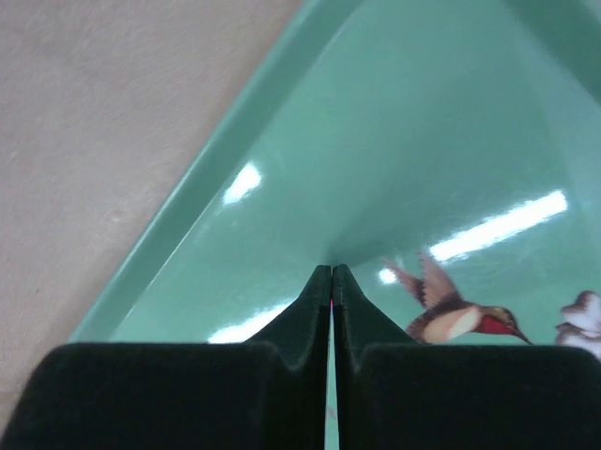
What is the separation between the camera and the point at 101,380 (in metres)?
0.034

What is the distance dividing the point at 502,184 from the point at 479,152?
15mm

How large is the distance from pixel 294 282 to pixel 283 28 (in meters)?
0.091

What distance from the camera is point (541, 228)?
140mm

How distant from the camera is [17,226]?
0.541ft

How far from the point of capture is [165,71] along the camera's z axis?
0.136m

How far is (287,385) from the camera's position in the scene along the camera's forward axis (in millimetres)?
44

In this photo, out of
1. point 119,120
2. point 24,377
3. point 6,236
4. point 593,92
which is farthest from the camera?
point 24,377

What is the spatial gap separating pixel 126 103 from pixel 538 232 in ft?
0.499

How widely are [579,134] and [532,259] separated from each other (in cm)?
4.7

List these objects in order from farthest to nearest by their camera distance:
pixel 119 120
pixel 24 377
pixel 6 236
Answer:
pixel 24 377
pixel 6 236
pixel 119 120

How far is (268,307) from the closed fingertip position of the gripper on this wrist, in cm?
3.4

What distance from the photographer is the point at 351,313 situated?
0.095 metres

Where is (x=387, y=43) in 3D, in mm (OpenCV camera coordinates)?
(27, -56, 124)

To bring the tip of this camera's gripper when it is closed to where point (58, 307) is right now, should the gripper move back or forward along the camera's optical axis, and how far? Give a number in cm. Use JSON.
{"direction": "forward", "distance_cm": 2.9}

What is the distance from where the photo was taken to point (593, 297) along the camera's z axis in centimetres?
14.9

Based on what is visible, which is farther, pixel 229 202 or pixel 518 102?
pixel 229 202

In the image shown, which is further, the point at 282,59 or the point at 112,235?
the point at 112,235

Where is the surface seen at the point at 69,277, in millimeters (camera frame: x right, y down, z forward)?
(-93, 21, 172)

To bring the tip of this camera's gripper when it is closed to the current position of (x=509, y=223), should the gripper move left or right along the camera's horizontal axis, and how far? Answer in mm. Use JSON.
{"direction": "right", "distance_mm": 64}

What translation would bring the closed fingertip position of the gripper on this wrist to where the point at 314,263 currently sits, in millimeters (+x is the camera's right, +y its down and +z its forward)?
(-6, -3, 8)

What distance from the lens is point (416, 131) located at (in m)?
0.133

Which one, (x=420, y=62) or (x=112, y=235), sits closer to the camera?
(x=420, y=62)

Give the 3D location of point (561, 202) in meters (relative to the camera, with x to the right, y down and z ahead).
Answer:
(0.093, -0.008, 0.136)

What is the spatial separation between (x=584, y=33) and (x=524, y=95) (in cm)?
2.4

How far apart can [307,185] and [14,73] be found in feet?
0.340

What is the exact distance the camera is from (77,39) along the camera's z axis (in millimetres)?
136
